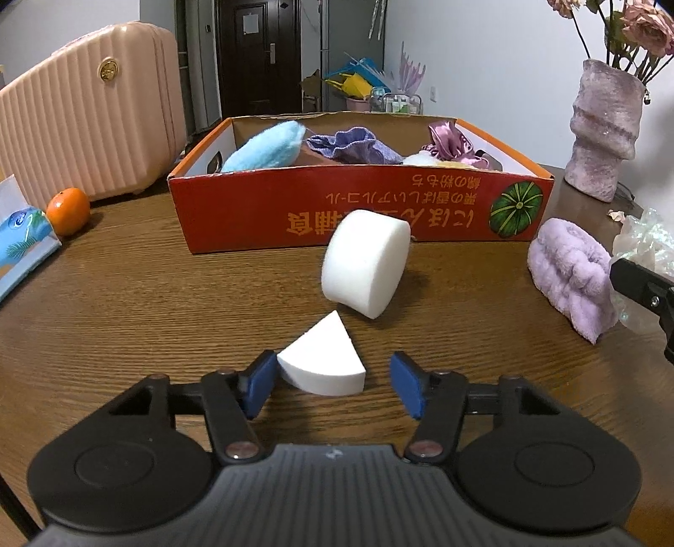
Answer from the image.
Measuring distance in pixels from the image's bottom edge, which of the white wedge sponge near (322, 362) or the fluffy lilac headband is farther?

The fluffy lilac headband

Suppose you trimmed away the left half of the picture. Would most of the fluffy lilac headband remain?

Yes

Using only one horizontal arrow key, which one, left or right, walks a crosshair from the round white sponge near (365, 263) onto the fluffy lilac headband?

Right

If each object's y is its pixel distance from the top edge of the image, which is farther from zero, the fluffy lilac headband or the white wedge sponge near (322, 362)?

The white wedge sponge

